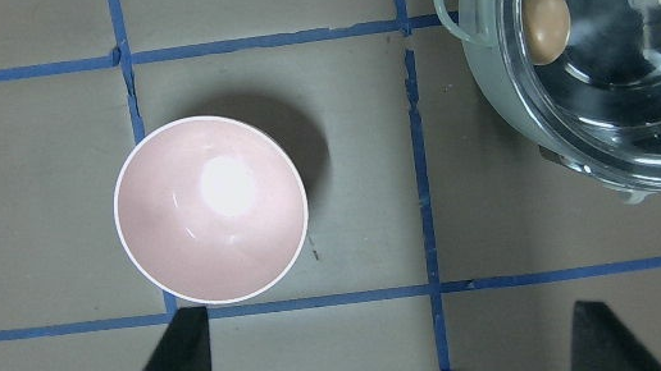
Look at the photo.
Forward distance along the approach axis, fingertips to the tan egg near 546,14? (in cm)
27 cm in the pointing direction.

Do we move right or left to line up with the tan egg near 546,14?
The answer is right.

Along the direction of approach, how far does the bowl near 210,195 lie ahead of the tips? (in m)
Still 0.35 m.

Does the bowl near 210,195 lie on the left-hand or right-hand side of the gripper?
Left, no doubt.

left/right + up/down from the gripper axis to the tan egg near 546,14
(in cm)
The gripper should go 13 cm to the right and 9 cm up.

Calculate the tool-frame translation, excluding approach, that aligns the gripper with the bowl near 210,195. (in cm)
Aligning the claw with the bowl near 210,195 in the end effector's frame takes 13 cm to the left and 6 cm down.

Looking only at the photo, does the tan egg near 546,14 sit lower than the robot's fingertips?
No.

